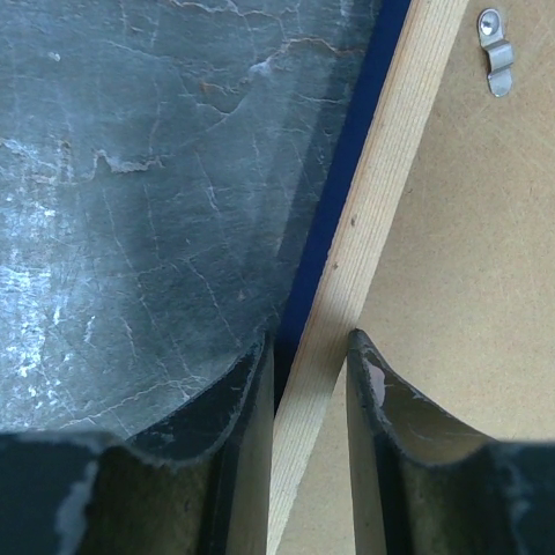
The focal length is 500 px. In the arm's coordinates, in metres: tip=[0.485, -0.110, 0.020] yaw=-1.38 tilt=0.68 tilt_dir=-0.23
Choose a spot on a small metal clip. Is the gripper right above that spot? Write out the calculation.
Small metal clip: at (498, 49)
Where the gripper would land: (311, 341)
Error right in the picture: about 0.053 m
Error up in the picture: about 0.083 m
Picture right, in the arm's axes = (cos(yaw), sin(yaw)) = (cos(-1.38), sin(-1.38)) = (0.190, -0.982)
Picture up, in the arm's axes = (-sin(yaw), cos(yaw)) = (0.982, 0.190)
Move = error right * picture right + error up * picture up = 0.053 * (0.190, -0.982) + 0.083 * (0.982, 0.190) = (0.092, -0.036) m
Goal = tip + move = (0.485, -0.110) + (0.092, -0.036) = (0.577, -0.146) m
Length of the move = sqrt(0.092^2 + (-0.036)^2) = 0.099 m
Lined up (within 0.02 m)? 0.099 >= 0.02, so no
